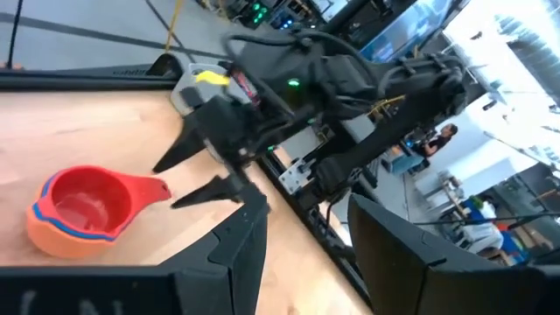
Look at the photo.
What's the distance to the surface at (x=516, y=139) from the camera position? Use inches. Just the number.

168.3

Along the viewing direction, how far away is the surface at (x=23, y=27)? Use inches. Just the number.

57.5

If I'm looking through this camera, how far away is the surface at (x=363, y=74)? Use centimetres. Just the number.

34.7

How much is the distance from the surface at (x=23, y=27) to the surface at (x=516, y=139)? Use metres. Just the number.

5.683

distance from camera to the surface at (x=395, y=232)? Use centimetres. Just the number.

7.3

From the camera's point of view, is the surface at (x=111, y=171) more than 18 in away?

no

